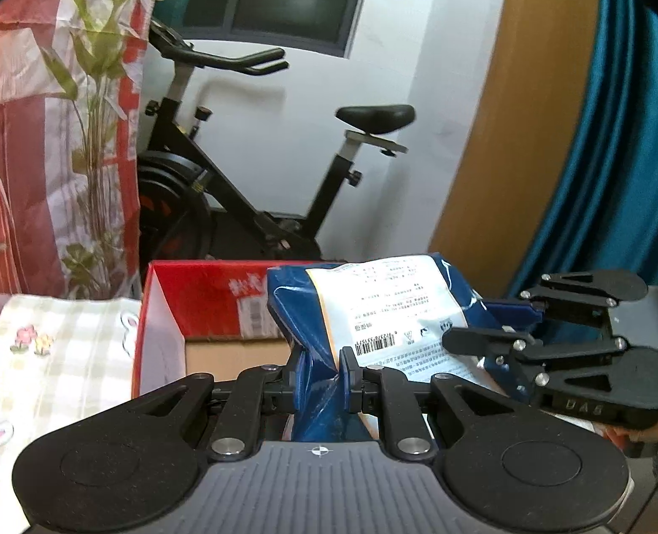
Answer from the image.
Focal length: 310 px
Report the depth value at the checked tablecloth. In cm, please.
29.3 cm

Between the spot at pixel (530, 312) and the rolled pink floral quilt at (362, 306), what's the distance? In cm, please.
no rolled pink floral quilt in view

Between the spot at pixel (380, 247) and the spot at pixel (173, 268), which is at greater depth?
the spot at pixel (380, 247)

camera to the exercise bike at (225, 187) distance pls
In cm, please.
96.9 cm

